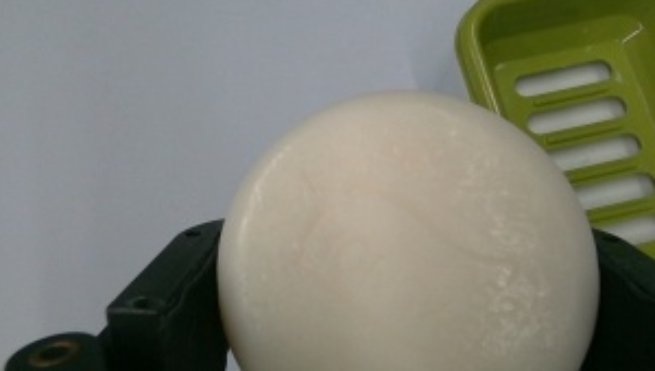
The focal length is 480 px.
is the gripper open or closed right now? closed around an object
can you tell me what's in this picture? a dark gripper is holding a smooth, round, cream-colored object above a pale surface, with a slotted green tray partly in view at the upper right.
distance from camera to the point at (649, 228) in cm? 18.0 cm
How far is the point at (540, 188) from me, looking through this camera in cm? 7.3 cm
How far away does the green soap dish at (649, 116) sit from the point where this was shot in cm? 18.8 cm
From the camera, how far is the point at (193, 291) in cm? 7.3 cm
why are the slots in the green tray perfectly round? they aren't round, they're long narrow slots with rounded ends.
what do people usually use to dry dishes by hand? a dish towel
